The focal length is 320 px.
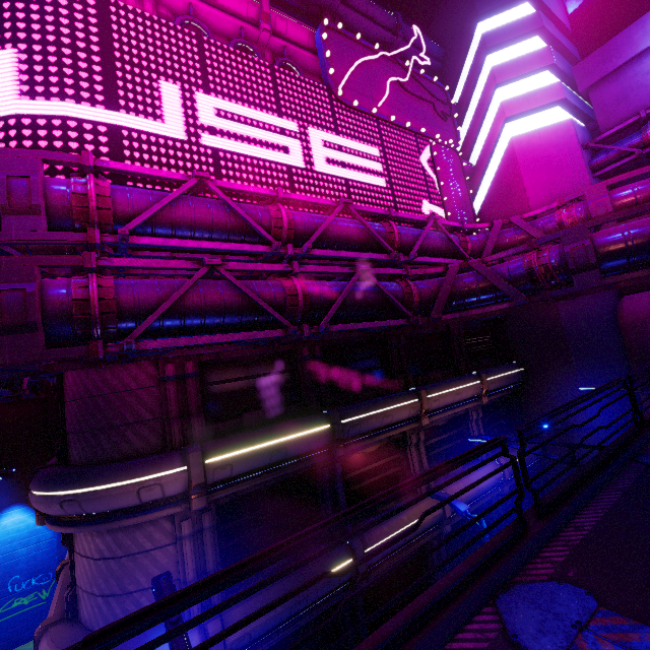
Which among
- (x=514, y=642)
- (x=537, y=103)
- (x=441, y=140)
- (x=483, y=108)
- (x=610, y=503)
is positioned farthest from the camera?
(x=483, y=108)

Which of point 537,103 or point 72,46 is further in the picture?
point 537,103

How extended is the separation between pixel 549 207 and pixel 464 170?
6.16 m

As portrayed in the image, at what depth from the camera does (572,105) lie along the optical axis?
2031 centimetres

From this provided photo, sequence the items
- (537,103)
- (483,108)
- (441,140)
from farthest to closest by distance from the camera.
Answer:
(483,108)
(537,103)
(441,140)

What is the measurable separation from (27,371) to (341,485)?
1079 cm

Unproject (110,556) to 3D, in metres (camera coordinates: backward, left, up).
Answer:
(-9.49, 6.27, -6.75)

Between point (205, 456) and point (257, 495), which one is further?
point (257, 495)

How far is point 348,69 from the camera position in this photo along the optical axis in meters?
15.9

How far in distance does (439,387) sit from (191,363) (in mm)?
11510

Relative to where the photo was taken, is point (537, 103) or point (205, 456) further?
point (537, 103)

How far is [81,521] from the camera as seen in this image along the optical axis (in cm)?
920

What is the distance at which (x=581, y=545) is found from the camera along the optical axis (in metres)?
4.09

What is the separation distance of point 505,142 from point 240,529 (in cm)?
2579

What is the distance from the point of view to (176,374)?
10469 mm

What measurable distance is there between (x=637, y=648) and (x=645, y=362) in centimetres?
1636

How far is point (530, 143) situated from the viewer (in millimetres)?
19953

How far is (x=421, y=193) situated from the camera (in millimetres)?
17172

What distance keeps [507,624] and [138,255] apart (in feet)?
32.3

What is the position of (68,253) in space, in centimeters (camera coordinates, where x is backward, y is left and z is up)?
(-875, 690, 193)

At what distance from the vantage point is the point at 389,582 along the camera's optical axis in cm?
1368

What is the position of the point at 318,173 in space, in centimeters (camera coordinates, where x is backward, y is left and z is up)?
(-1350, 27, 631)

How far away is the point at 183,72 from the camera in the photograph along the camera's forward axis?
11094 millimetres
